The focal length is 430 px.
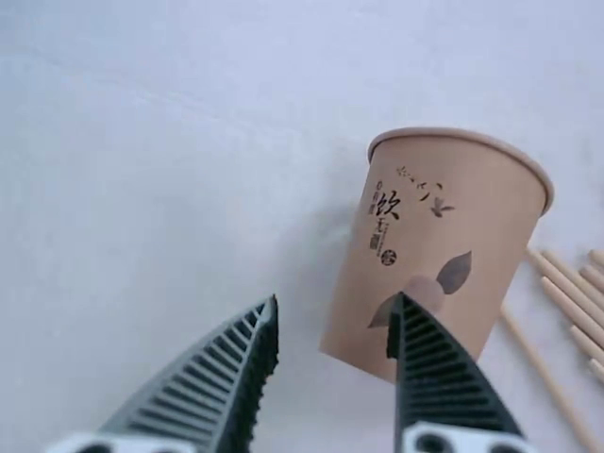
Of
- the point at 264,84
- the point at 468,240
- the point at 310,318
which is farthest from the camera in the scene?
the point at 264,84

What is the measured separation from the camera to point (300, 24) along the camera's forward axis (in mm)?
243

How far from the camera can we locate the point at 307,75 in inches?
9.01

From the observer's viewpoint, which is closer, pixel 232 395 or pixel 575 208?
pixel 232 395

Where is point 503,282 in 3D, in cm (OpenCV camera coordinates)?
(7.1, 2.1, 14.5)

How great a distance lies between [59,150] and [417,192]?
0.621ft

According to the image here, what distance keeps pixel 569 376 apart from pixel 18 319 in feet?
0.762

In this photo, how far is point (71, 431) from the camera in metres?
0.176

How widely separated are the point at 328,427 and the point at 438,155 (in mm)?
109

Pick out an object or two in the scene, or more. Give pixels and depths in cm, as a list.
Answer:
- upside-down cup (439, 250): 13.9 cm

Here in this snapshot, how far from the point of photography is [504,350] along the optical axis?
0.167m

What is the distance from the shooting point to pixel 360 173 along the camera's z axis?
0.203m

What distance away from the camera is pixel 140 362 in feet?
0.600

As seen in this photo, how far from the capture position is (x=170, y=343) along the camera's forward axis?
18.4 cm

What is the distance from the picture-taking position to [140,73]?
0.801ft

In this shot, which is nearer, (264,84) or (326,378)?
(326,378)

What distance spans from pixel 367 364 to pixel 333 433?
0.043 metres

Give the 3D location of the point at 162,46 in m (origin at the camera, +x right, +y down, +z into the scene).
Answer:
(-0.075, -0.101, 0.250)
